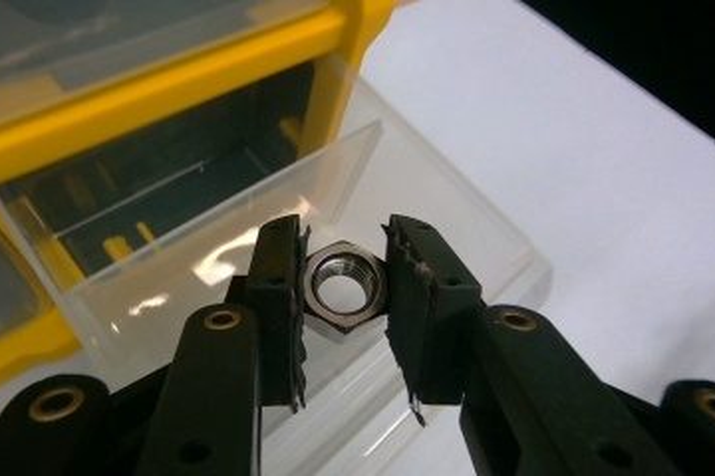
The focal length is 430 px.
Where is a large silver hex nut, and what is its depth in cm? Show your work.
Position in the image: (342, 260)
Opposite edges: (345, 242), (345, 332)
Apparent size = 332 - 242 = 90 px
Real size: about 1.9 cm
Depth = focal length * real size / apparent size = 430 * 1.9 / 90 = 9.1 cm
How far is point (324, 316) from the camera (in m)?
0.089
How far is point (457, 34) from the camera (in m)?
0.359
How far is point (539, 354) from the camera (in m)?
0.063
